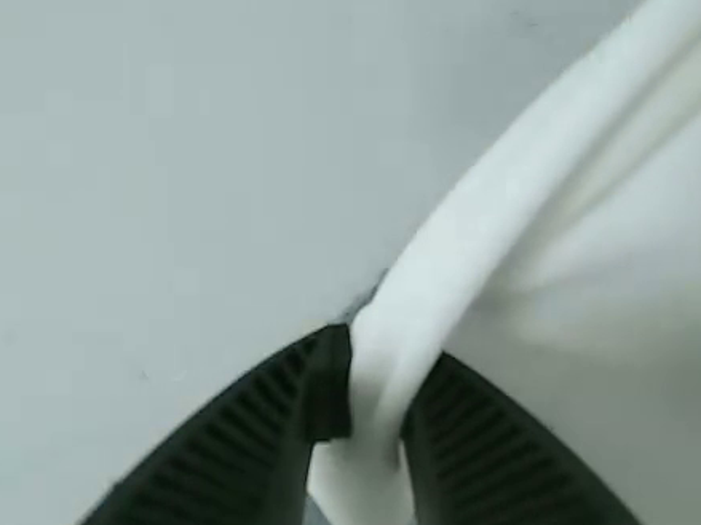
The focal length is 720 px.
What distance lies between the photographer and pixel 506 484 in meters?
0.10

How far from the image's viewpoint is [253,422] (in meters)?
0.11

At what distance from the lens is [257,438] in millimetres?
105

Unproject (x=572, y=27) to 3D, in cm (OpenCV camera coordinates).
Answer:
(6.6, -6.9, 20.8)

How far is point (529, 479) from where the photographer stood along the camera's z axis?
0.311ft

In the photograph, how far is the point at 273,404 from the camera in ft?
0.37

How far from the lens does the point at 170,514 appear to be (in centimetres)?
9.1

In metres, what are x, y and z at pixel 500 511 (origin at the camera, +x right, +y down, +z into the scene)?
(0.019, 0.031, 0.092)

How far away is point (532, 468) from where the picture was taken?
96 mm

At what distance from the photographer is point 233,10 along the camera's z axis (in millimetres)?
235

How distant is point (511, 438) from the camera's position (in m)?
0.10

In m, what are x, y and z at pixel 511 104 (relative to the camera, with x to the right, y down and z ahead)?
(0.048, -0.047, 0.214)
